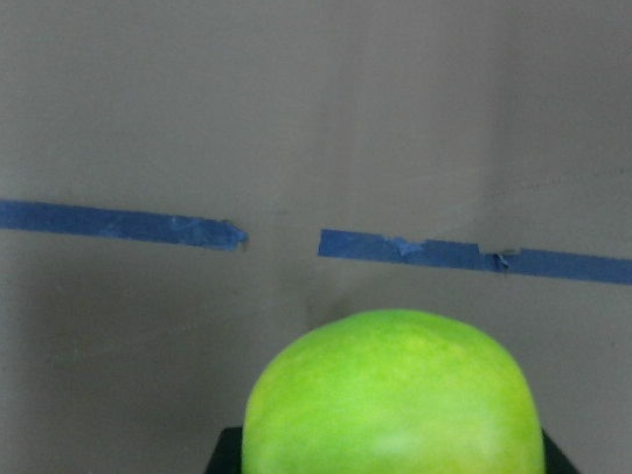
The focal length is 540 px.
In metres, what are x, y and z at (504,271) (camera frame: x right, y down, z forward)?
(0.070, 0.013, 0.198)

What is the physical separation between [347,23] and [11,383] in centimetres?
17.1

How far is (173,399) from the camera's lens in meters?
0.196

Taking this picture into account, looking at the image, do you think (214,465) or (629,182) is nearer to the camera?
(214,465)

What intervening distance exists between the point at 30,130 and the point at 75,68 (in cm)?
2.5

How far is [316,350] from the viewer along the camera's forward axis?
15.4cm

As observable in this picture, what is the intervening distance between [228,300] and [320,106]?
7.5 centimetres

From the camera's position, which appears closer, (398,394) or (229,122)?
(398,394)

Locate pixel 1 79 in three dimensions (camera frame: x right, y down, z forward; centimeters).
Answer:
(-10.2, -5.1, 18.1)

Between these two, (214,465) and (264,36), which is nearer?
(214,465)

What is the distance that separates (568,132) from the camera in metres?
0.194

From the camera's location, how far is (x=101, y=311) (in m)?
0.191

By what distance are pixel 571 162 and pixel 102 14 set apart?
170mm

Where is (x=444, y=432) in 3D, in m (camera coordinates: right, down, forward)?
(0.033, 0.050, 0.137)

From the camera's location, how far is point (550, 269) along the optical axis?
199 millimetres

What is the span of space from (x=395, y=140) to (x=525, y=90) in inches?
1.97

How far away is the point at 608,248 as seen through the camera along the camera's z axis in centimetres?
20.0

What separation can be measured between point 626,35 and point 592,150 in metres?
0.042

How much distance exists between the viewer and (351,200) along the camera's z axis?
19.2 cm

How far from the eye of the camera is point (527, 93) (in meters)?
0.192

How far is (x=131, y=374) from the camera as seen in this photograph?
0.194 m
